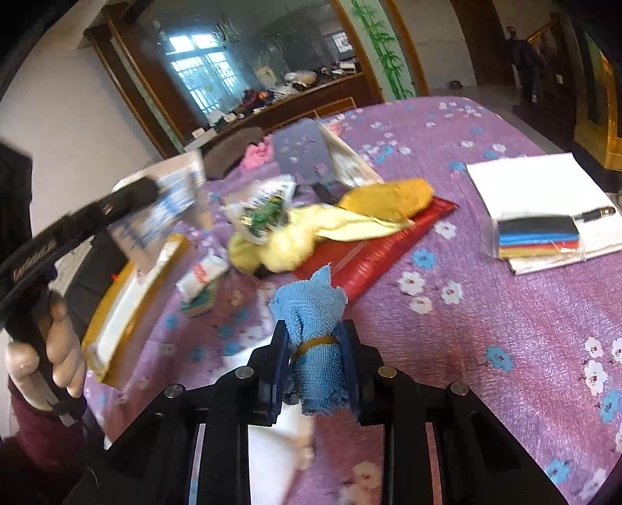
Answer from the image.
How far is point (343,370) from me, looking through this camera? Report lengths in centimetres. 9.5 cm
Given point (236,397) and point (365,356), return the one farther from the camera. point (365,356)
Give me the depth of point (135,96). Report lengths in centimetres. 100.9 cm
